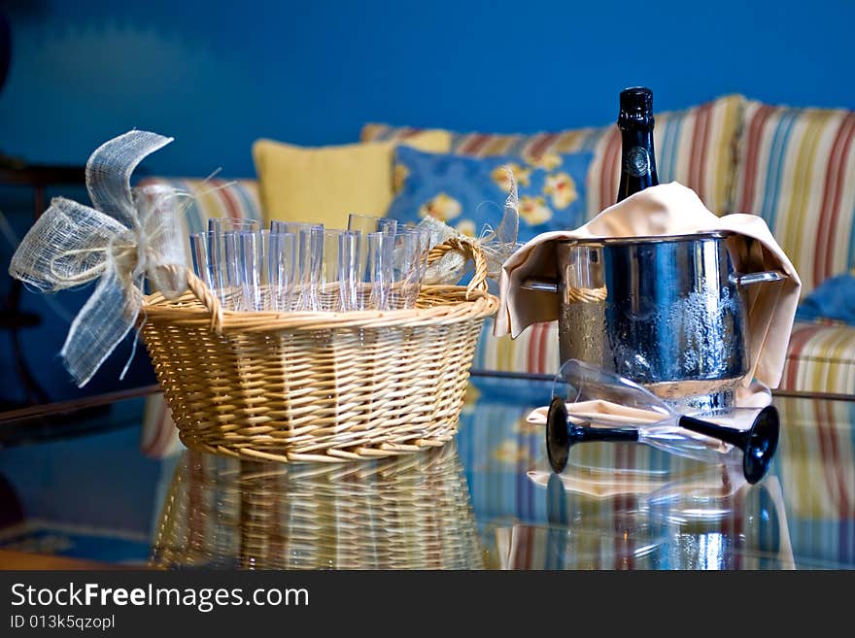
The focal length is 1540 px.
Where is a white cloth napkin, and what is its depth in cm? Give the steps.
Position in the image: (663, 222)
Opposite edges: (520, 249), (797, 295)
Apparent span = sqrt((797 - 520)^2 + (295 - 249)^2) = 281 px
Actual span: about 29.2 cm
Distance = focal length * actual span / apparent span = 1540 * 29.2 / 281 = 160.0 cm
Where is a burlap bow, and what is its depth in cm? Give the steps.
Position in the image: (108, 250)
Opposite edges: (71, 374), (143, 131)
Apparent span = sqrt((143 - 71)^2 + (374 - 131)^2) = 253 px
Actual span: about 22.1 cm
Distance = focal length * actual span / apparent span = 1540 * 22.1 / 253 = 134.5 cm
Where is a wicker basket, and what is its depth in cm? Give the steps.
Position in the image: (318, 371)
Opposite edges: (160, 383), (469, 362)
Apparent span = sqrt((469 - 160)^2 + (383 - 362)^2) = 310 px
Actual span: about 29.1 cm
Distance = focal length * actual span / apparent span = 1540 * 29.1 / 310 = 144.6 cm
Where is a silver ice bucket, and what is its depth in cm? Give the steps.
Position in the image: (657, 312)
Opposite edges: (527, 281), (748, 347)
Apparent span = sqrt((748 - 527)^2 + (347 - 281)^2) = 231 px
Actual span: about 21.9 cm
Distance = focal length * actual span / apparent span = 1540 * 21.9 / 231 = 146.0 cm
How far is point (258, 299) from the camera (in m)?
1.476
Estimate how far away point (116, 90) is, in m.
4.626
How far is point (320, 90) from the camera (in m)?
4.262
